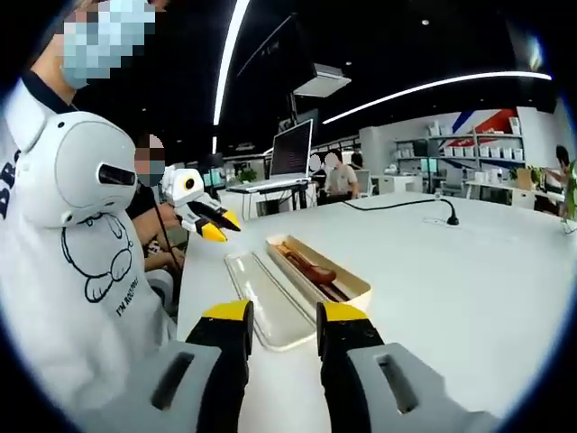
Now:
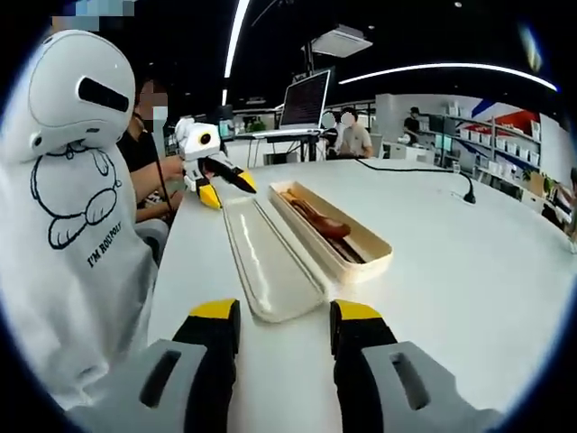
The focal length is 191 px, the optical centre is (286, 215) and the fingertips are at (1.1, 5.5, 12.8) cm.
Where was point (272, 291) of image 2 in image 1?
[276, 329]
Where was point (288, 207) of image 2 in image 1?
[284, 260]
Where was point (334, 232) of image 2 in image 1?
[324, 278]
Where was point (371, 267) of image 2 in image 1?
[355, 302]
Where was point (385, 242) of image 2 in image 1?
[365, 281]
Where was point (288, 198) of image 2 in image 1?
[284, 250]
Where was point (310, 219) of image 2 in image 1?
[303, 269]
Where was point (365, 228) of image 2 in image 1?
[348, 272]
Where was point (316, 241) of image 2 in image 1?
[309, 288]
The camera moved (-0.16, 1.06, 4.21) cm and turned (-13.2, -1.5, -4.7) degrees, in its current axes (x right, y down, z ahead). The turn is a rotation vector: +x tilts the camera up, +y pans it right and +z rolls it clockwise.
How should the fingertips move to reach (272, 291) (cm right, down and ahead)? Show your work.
In image 1: (276, 329)
Lens distortion: too large to triangulate
Estimated depth ≈ 13.7 cm
Right of the camera ≈ -1.0 cm
Down from the camera ≈ 5.8 cm
From the fingertips = (right, down, depth) - fingertips = (-1.0, 5.8, 13.7) - (1.1, 5.5, 12.8) = (-2.1, 0.3, 0.9) cm
Between the fingers? maybe
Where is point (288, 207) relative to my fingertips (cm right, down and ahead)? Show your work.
In image 1: (284, 260)
Lens distortion: small
With the camera's turn undone = (284, 260) rotated by (13.2, 1.5, 4.7) degrees = (287, 215)
Parallax in y = 215 - 207 = 8 px, too small to triangulate
Estimated depth ≈ 24.1 cm
Right of the camera ≈ 0.4 cm
Down from the camera ≈ -1.1 cm
From the fingertips = (right, down, depth) - fingertips = (0.4, -1.1, 24.1) - (1.1, 5.5, 12.8) = (-0.7, -6.6, 11.3) cm
Between the fingers? no
